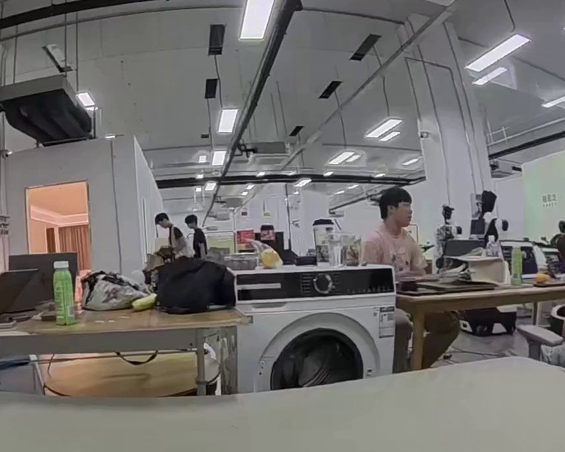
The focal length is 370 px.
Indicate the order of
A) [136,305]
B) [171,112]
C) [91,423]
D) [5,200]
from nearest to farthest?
1. [91,423]
2. [136,305]
3. [5,200]
4. [171,112]

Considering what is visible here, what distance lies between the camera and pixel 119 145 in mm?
5812

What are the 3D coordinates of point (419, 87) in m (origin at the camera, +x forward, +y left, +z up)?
(6.771, -2.708, 2.605)

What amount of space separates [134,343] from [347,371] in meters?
0.852

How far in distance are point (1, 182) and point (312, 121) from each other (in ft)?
22.329

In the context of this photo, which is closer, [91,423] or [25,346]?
[91,423]

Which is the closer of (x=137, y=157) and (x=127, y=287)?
(x=127, y=287)

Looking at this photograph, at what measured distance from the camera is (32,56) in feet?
17.553

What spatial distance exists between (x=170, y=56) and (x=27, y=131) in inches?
130.36

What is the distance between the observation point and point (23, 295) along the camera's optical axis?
3.203ft

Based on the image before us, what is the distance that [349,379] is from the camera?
4.494 ft

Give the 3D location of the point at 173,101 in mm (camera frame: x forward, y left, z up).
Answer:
(7939, 2221, 2839)

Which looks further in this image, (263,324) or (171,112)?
(171,112)

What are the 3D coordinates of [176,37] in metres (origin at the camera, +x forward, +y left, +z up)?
(6.386, 1.665, 3.596)

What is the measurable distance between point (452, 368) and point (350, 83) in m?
8.631

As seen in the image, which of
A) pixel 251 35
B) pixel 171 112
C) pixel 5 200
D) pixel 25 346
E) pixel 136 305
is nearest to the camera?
pixel 25 346

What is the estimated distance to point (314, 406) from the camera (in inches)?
30.17

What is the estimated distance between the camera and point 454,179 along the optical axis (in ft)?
20.884

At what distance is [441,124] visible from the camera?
6478 millimetres

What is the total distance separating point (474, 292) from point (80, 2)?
4.131 m

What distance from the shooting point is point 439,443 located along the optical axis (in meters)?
0.563

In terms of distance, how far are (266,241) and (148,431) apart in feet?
3.572

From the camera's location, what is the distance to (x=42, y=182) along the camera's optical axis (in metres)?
5.299
